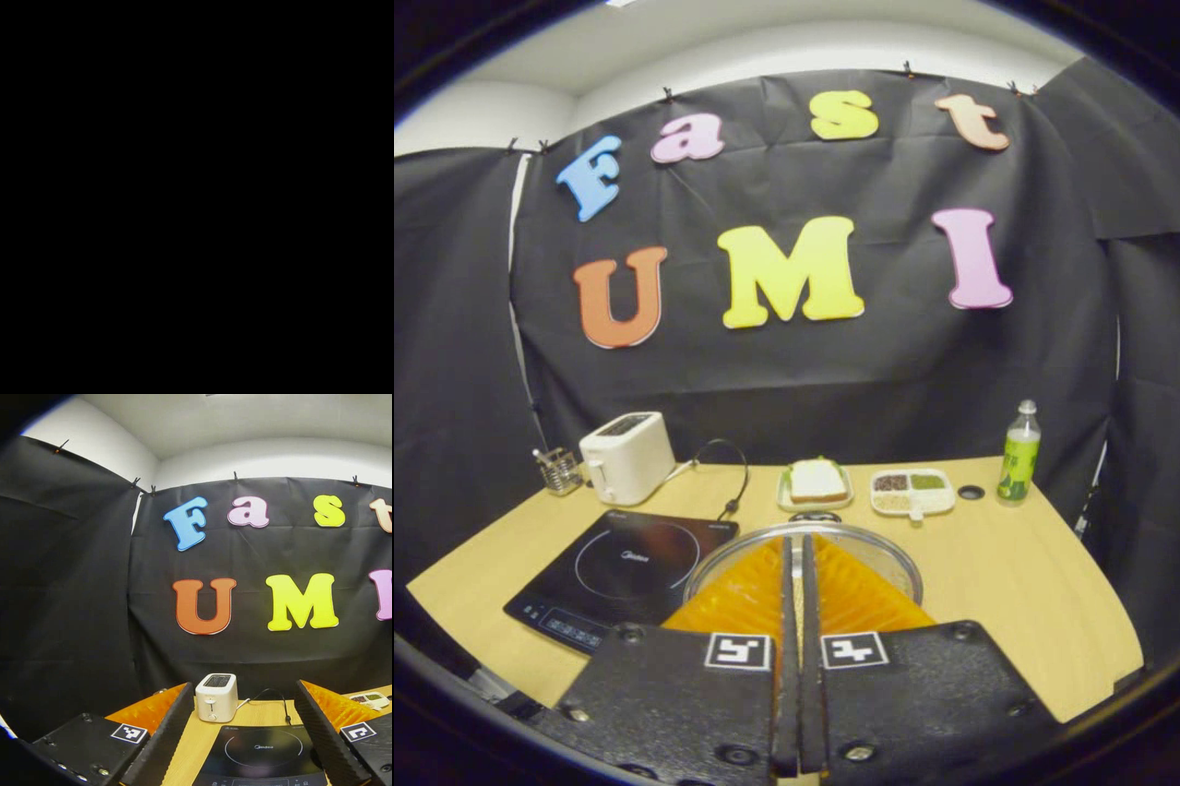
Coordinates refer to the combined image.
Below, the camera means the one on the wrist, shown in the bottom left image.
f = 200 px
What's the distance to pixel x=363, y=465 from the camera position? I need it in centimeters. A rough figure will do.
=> 94 cm
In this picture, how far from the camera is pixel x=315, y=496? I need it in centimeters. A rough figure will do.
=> 92 cm
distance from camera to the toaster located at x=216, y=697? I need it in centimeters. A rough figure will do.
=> 55 cm
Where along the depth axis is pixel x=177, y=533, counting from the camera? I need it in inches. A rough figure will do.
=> 43 in
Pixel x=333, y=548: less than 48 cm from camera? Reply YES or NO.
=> NO
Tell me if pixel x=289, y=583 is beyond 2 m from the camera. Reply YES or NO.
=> NO
